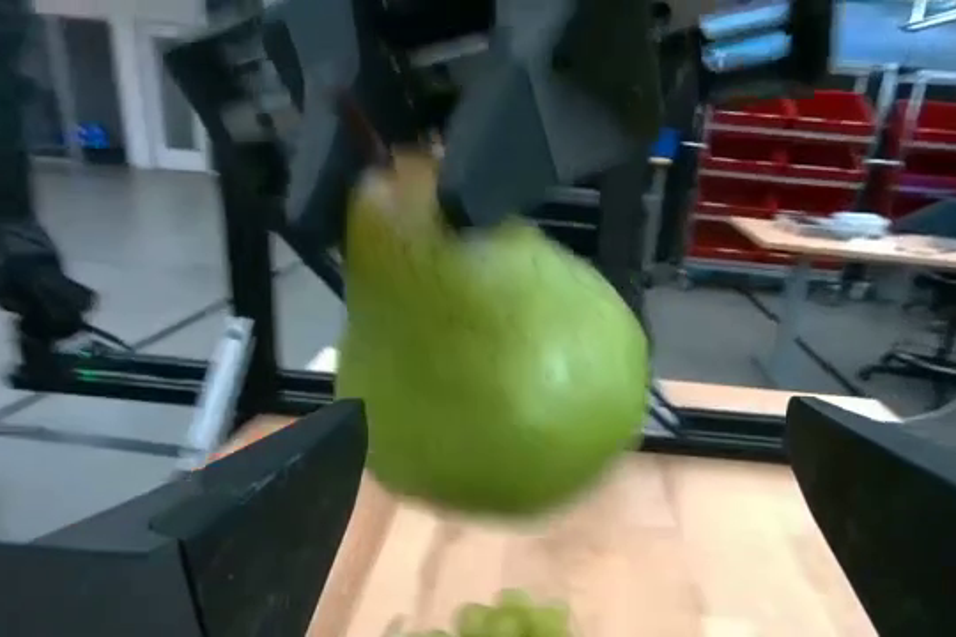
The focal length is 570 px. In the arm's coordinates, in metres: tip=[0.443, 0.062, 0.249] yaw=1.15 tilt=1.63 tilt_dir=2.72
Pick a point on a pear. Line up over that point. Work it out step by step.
Pear: pixel (491, 361)
Spot straight below the gripper: (574, 418)
Gap right in the image: about -0.017 m
Gap up in the image: about 0.003 m
Image right, in the arm's axes = (cos(yaw), sin(yaw)) = (cos(1.15), sin(1.15)) = (0.408, 0.913)
Image up, in the arm's axes = (-sin(yaw), cos(yaw)) = (-0.913, 0.408)
Move = gap right * image right + gap up * image up = -0.017 * (0.408, 0.913) + 0.003 * (-0.913, 0.408) = (-0.010, -0.014) m
New position = tip + move = (0.443, 0.062) + (-0.010, -0.014) = (0.433, 0.048) m
Distance to move = sqrt((-0.010)^2 + (-0.014)^2) = 0.017 m
Lined up before moving (within 0.02 m)? 0.017 < 0.02, so yes
